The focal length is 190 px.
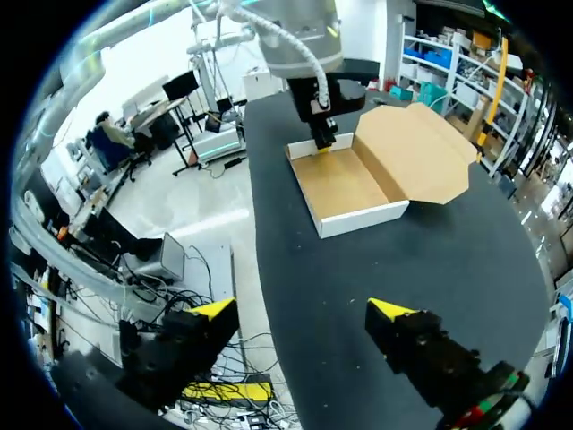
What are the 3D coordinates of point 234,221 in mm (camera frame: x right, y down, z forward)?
(-456, -56, 1253)

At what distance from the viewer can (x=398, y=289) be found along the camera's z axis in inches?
8.53

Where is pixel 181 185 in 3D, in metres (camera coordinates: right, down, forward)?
(-1.177, -0.437, 1.565)

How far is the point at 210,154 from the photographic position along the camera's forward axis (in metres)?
1.547

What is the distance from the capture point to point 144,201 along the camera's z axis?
60.35 inches

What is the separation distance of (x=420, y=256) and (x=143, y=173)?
3021 millimetres

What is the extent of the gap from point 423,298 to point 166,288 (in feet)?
3.722

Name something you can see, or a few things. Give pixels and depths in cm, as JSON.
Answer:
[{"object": "box", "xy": [344, 183], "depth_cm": 32.2}]

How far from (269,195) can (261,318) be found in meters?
0.770

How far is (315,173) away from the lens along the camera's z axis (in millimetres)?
340

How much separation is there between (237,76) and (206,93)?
1422 mm

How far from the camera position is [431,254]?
238 millimetres

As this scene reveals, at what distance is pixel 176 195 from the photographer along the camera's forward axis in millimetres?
1493

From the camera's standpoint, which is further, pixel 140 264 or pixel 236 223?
pixel 236 223

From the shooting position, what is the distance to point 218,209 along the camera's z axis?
133.3cm

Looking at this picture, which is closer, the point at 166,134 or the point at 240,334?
the point at 240,334

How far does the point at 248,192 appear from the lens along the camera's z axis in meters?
1.405

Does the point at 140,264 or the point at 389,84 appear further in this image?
the point at 389,84
